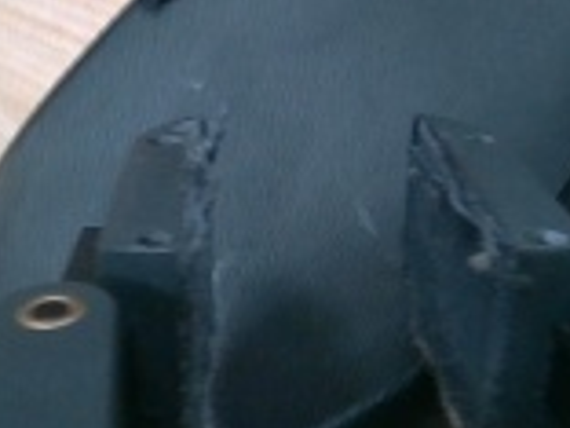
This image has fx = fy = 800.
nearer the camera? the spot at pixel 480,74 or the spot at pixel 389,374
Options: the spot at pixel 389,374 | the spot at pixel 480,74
the spot at pixel 389,374
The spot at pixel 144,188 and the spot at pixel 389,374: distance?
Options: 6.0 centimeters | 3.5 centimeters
3.5 centimeters
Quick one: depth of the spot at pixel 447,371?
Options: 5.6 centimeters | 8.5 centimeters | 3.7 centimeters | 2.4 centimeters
8.5 centimeters
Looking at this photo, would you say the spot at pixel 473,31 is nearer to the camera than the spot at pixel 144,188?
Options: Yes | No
No
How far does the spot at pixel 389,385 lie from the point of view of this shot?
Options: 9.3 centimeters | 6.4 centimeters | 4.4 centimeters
9.3 centimeters
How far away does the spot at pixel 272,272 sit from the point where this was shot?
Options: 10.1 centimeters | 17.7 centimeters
10.1 centimeters
